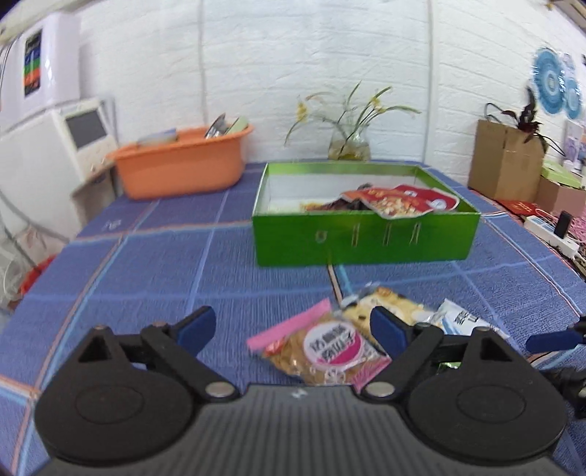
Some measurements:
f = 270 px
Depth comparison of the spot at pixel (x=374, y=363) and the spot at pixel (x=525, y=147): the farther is the spot at pixel (x=525, y=147).
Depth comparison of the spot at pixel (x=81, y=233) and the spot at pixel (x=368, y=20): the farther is the spot at pixel (x=368, y=20).
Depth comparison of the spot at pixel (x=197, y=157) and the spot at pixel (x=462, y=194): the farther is the spot at pixel (x=462, y=194).
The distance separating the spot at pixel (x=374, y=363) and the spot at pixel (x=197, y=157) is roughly 0.455 metres.
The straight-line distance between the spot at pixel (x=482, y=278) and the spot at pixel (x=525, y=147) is 0.690 metres.
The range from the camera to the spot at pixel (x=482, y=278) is 0.286 metres.
